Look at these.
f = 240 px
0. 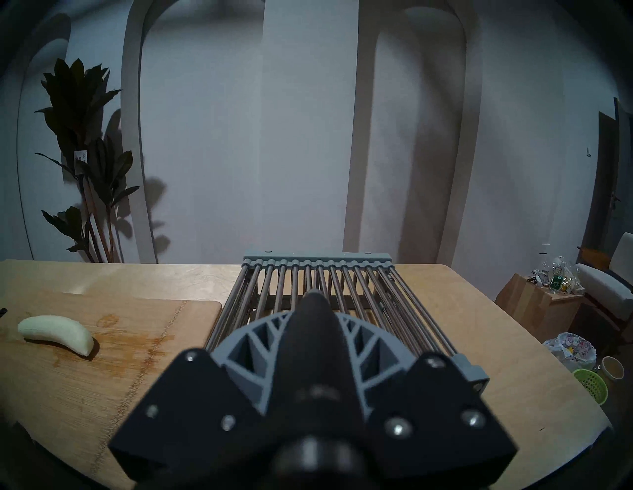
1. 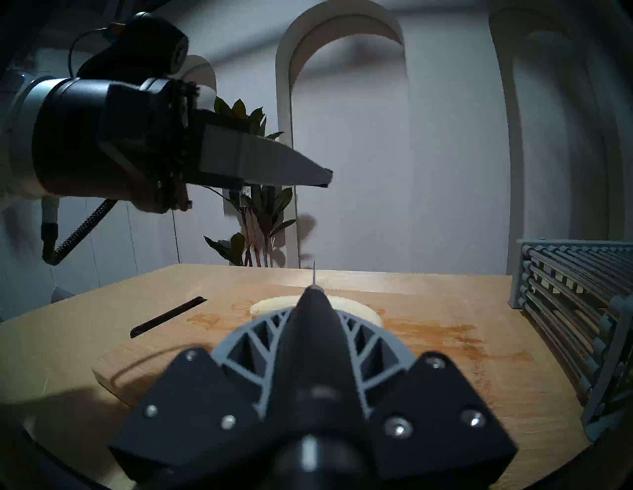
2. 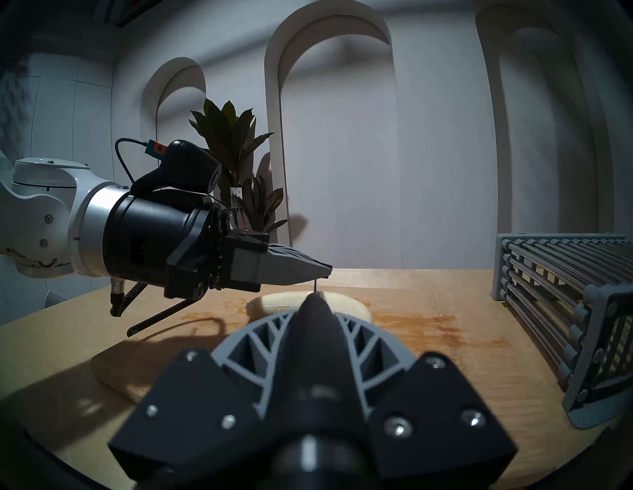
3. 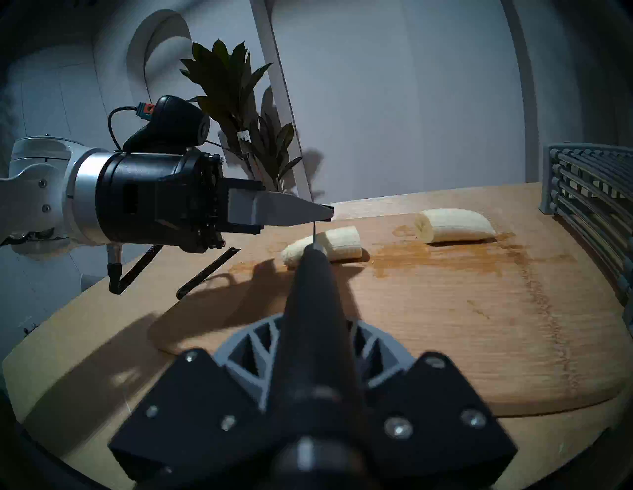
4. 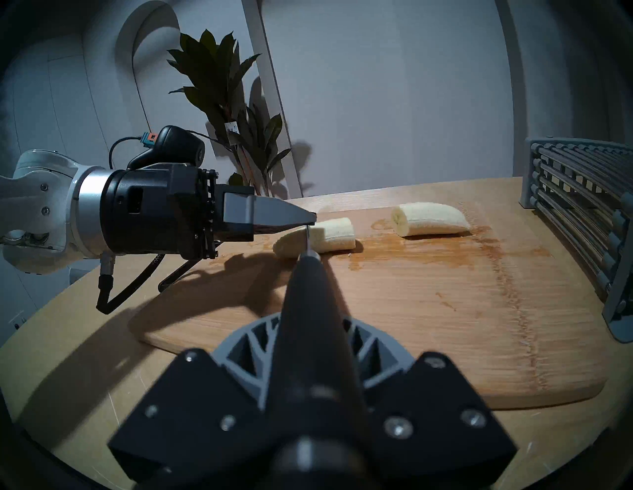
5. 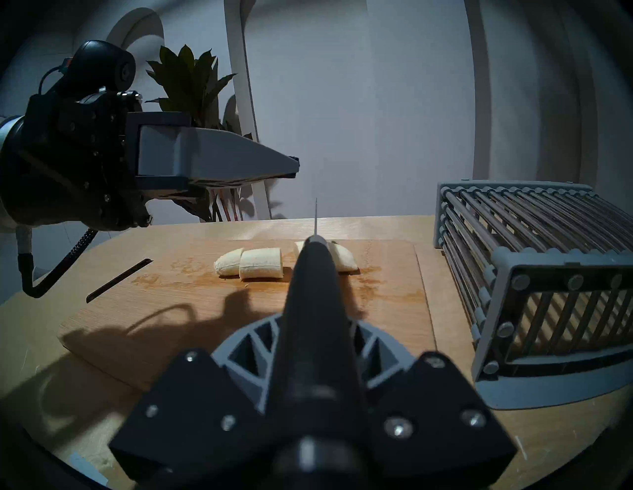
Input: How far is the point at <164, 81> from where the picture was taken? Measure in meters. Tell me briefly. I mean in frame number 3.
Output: 1.74m, roughly.
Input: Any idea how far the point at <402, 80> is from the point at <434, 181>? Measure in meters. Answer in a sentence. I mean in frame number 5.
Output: I'd say 0.55m.
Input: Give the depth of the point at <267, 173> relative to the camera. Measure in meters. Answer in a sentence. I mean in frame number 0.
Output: The depth is 1.34m.
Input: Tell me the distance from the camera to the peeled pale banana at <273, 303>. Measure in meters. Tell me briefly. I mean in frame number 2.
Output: About 0.26m.
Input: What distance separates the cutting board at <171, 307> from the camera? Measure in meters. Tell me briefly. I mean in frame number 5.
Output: About 0.23m from the camera.
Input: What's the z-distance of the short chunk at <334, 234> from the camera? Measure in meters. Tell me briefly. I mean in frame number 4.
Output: 0.24m from the camera.
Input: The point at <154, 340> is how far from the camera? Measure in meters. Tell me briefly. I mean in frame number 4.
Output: 0.19m or so.
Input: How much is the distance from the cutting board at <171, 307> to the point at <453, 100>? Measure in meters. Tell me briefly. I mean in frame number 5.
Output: Approximately 1.43m.
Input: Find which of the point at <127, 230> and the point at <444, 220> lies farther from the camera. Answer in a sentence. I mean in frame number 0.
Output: The point at <444, 220> is further away.
